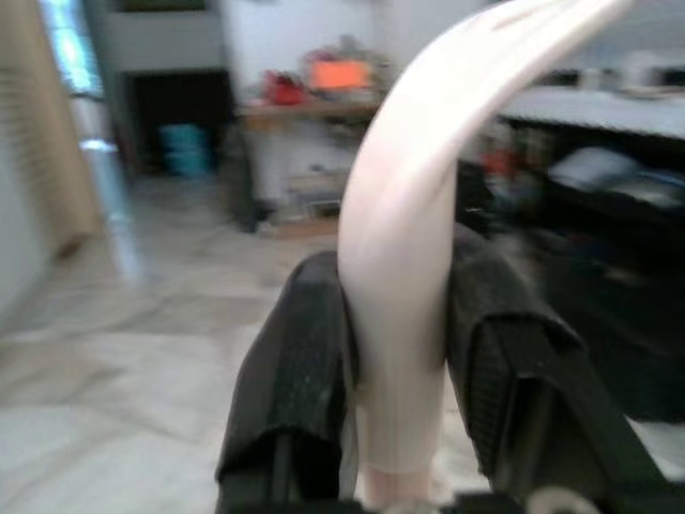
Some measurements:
Quick one: pixel (28, 468) nearer the lens than pixel (404, 367)? Return a boolean. Answer: false
I'd like the distance from the camera to pixel (442, 193). In inches, please. Answer: The depth is 2.7 inches.
how far away is pixel (377, 486) from the camera in this shot
In inches, please. Answer: Approximately 3.9 inches.
If you measured from the camera, would pixel (397, 488) or pixel (410, 362) be closer? Answer: Pixel (410, 362) is nearer.
What's the camera depth reading for pixel (36, 484) in inches? Answer: 35.2 inches.
Estimate the true distance between pixel (442, 193) and pixel (397, 488). In inches, please. Answer: Around 2.9 inches.
